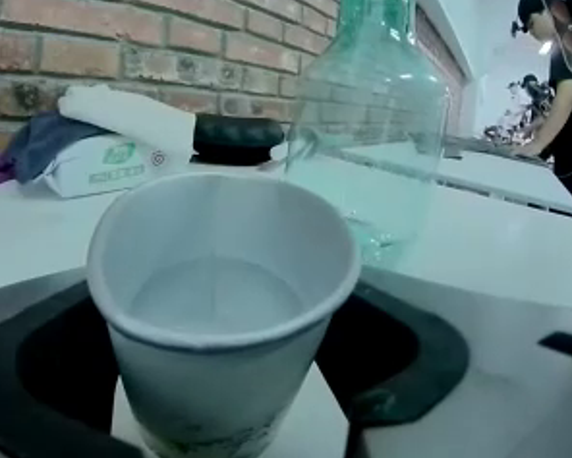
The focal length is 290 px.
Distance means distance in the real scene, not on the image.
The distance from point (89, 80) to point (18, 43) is 10.2 cm.
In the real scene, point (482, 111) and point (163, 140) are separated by 433.3 cm, point to point.
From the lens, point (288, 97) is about 61.0 cm away.
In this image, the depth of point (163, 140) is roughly 27.9 cm.
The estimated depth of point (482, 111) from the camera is 341.4 cm.
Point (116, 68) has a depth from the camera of 29.9 cm.
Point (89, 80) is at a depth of 27.9 cm.
